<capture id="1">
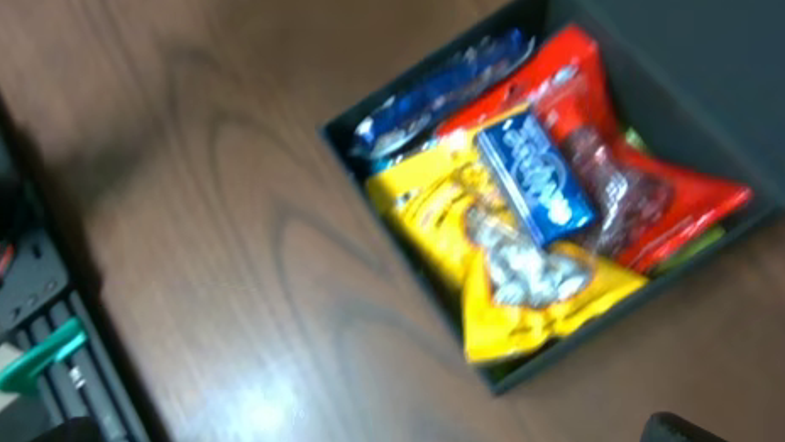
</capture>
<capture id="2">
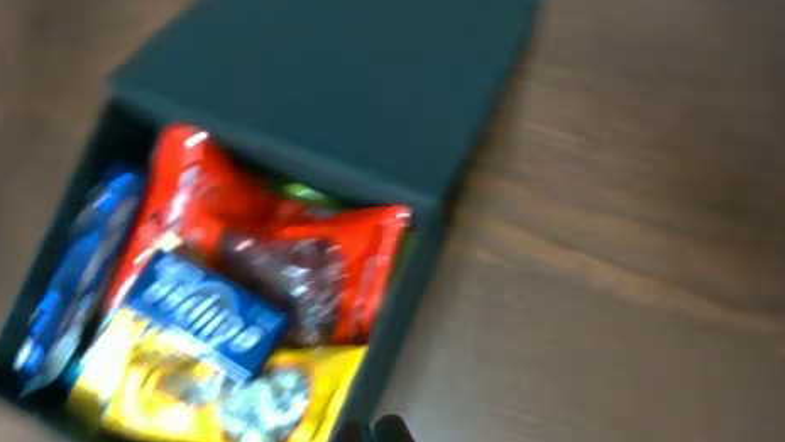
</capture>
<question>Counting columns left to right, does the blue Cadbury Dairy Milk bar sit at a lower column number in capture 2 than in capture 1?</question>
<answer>yes</answer>
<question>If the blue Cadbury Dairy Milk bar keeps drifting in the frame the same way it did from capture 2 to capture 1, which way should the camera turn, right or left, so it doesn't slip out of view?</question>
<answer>right</answer>
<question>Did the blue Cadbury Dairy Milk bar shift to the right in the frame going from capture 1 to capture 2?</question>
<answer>no</answer>
